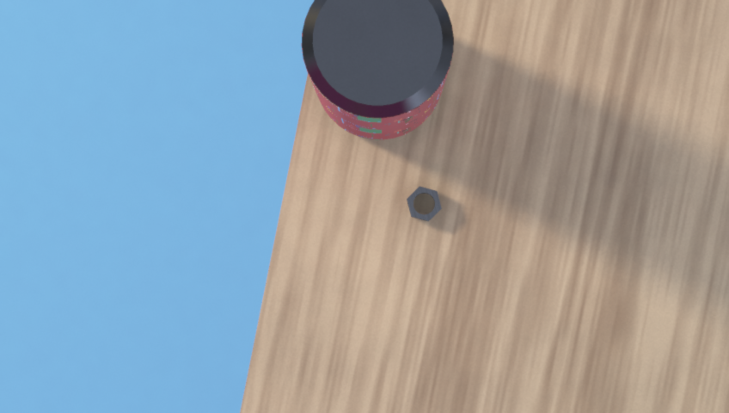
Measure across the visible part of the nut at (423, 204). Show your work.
Physical size ≈ 1.5 cm
Endpoints: (411, 216), (437, 191)
Size in pixels = √((437 − 411)² + (216 − 191)²) = 36 px
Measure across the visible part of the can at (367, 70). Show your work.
Physical size ≈ 4.9 cm
Endpoints: (307, 70), (448, 70)
Size in pixels = 448 − 307 = 141 px
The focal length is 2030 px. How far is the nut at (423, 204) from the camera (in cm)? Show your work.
Depth = focal length × physical size / size in pixels = 2030 × 1.5 / 36 = 84.6 cm
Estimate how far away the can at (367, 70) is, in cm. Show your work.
Depth = focal length × physical size / size in pixels = 2030 × 4.9 / 141 = 70.5 cm
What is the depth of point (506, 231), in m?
0.834
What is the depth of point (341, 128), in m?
0.836
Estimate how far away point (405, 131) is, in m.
0.809
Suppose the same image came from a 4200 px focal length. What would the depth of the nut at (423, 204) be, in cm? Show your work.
Depth = focal length × physical size / size in pixels = 4200 × 1.5 / 36 = 175.0 cm
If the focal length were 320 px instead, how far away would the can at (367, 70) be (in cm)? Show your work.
Depth = focal length × physical size / size in pixels = 320 × 4.9 / 141 = 11.1 cm
